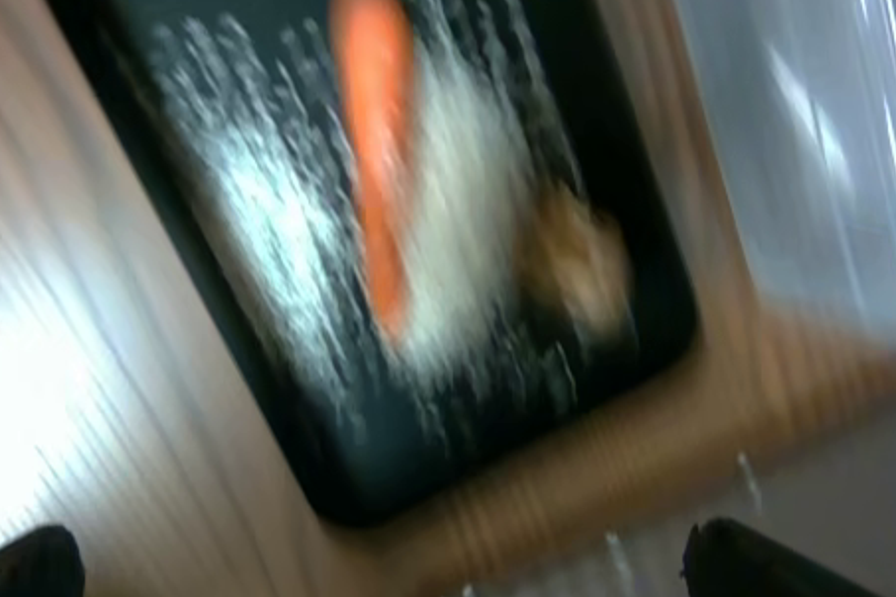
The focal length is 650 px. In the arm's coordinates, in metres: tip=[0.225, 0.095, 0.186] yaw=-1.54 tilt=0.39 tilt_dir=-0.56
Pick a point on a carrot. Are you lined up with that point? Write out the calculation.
Carrot: at (370, 28)
Where the gripper would land: (285, 343)
Error right in the picture ≈ 0.031 m
Error up in the picture ≈ 0.127 m
Picture right, in the arm's axes = (cos(yaw), sin(yaw)) = (cos(-1.54), sin(-1.54)) = (0.031, -1.000)
Picture up, in the arm's axes = (-sin(yaw), cos(yaw)) = (1.000, 0.031)
Move = error right * picture right + error up * picture up = 0.031 * (0.031, -1.000) + 0.127 * (1.000, 0.031) = (0.128, -0.027) m
Target = tip + move = (0.225, 0.095) + (0.128, -0.027) = (0.353, 0.068) m
Distance to move = sqrt(0.128^2 + (-0.027)^2) = 0.131 m
Lined up (within 0.02 m)? 0.131 >= 0.02, so no
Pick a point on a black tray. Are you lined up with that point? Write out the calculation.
Black tray: at (366, 477)
Where the gripper would land: (285, 343)
Error right in the picture ≈ 0.037 m
Error up in the picture ≈ -0.065 m
Picture right, in the arm's axes = (cos(yaw), sin(yaw)) = (cos(-1.54), sin(-1.54)) = (0.031, -1.000)
Picture up, in the arm's axes = (-sin(yaw), cos(yaw)) = (1.000, 0.031)
Move = error right * picture right + error up * picture up = 0.037 * (0.031, -1.000) + (-0.065) * (1.000, 0.031) = (-0.064, -0.039) m
Target = tip + move = (0.225, 0.095) + (-0.064, -0.039) = (0.161, 0.056) m
Distance to move = sqrt((-0.064)^2 + (-0.039)^2) = 0.075 m
Lined up (within 0.02 m)? 0.075 >= 0.02, so no
